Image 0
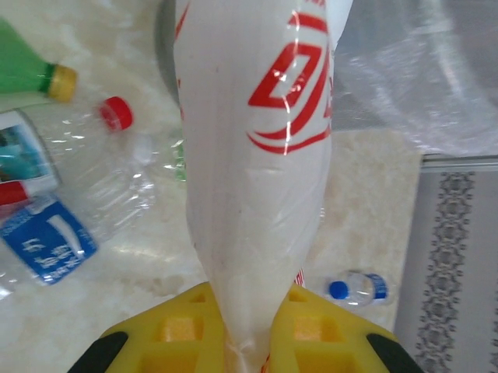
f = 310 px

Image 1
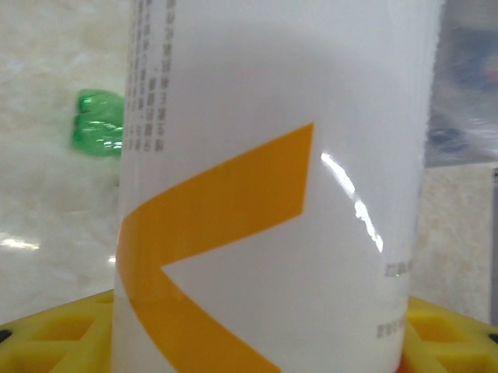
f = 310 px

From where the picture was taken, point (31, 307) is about 27.4 centimetres away.
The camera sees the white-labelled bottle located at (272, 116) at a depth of 4.9 centimetres.
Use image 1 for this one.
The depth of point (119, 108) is 27.4 centimetres.
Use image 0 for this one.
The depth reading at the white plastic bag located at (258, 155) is 5.1 centimetres.
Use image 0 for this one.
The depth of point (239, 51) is 4.6 centimetres.
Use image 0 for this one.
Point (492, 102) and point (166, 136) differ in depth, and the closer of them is point (492, 102).
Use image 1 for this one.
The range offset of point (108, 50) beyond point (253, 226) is 28.0 centimetres.
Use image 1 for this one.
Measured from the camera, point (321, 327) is 5.0 centimetres away.
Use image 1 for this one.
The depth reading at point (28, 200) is 28.0 centimetres.
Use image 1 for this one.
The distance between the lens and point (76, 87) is 30.9 centimetres.
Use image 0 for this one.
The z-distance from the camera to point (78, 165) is 26.6 centimetres.
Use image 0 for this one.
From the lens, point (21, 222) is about 22.8 centimetres away.
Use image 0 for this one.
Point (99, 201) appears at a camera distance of 28.3 centimetres.
